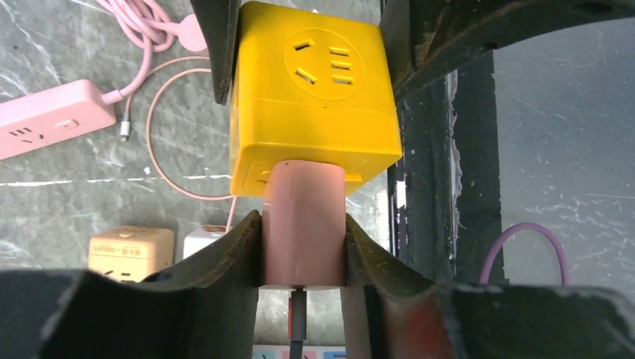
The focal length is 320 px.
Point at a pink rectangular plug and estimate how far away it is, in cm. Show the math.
Pixel: (62, 112)
Edge pixels: (43, 90), (59, 141)
Size in pixels = sqrt((59 - 43)**2 + (141 - 90)**2) = 53 px
Actual size ~ 5.1 cm
Depth = focal length * actual size / size in pixels = 320 * 5.1 / 53 = 30.8 cm
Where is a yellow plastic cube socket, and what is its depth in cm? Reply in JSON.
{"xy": [314, 112], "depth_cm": 11.0}
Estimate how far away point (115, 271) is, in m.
0.278
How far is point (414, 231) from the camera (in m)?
0.355
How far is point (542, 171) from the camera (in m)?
0.362
